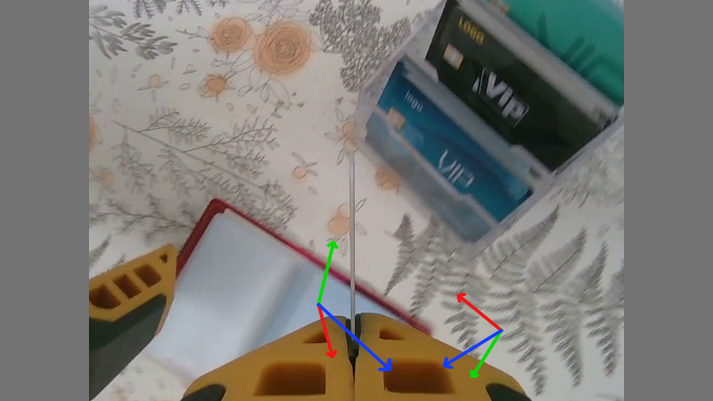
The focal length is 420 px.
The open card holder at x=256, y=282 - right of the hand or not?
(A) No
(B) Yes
(A)
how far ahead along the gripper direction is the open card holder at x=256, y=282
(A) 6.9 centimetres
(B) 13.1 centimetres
(B)
